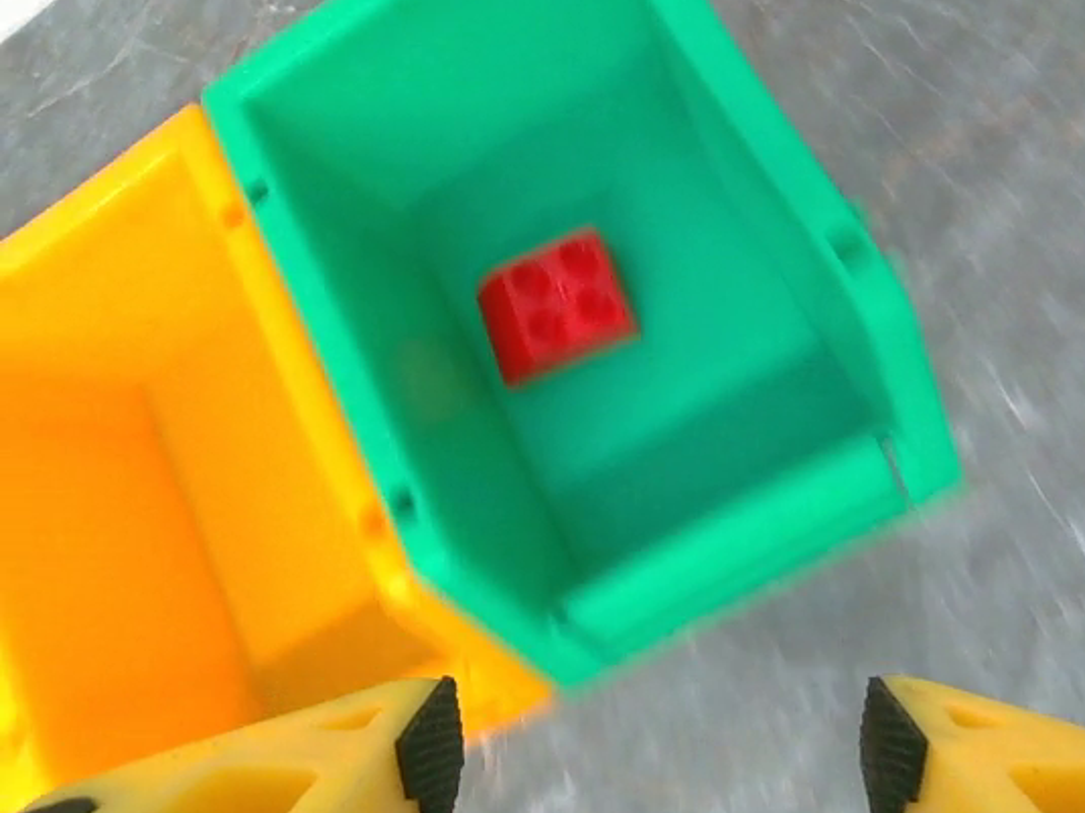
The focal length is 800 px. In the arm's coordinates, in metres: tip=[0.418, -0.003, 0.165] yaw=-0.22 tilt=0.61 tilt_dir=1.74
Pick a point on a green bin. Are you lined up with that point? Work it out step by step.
Green bin: pixel (710, 524)
Going straight down, the gripper lands at: (788, 585)
Gap right in the picture ≈ -0.014 m
Gap up in the picture ≈ 0.020 m
Picture right, in the arm's axes = (cos(yaw), sin(yaw)) = (cos(-0.22), sin(-0.22)) = (0.976, -0.218)
Picture up, in the arm's axes = (-sin(yaw), cos(yaw)) = (0.218, 0.976)
Move = gap right · picture right + gap up · picture up = -0.014 · (0.976, -0.218) + 0.020 · (0.218, 0.976) = (-0.009, 0.023) m
Goal = tip + move = (0.418, -0.003) + (-0.009, 0.023) = (0.409, 0.020) m
Distance to move = √((-0.009)² + 0.023²) = 0.025 m
Lined up (within 0.02 m)? 0.025 ≥ 0.02, so no
